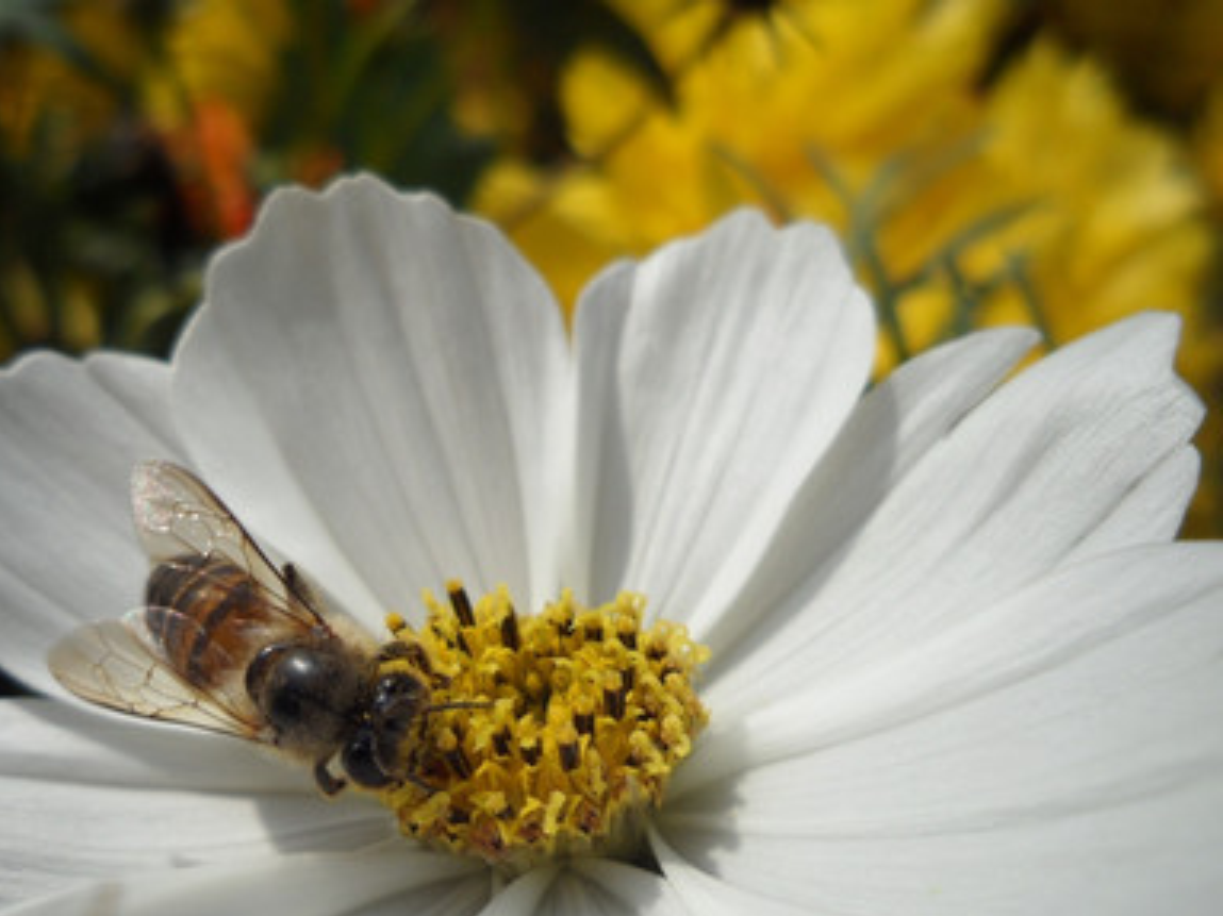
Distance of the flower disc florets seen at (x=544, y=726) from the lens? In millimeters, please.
107
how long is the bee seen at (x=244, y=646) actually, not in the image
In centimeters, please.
1.2
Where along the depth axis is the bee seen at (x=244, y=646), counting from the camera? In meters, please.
0.104
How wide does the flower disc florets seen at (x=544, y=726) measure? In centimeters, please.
1.2
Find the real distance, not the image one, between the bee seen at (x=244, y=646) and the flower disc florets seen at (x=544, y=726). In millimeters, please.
13
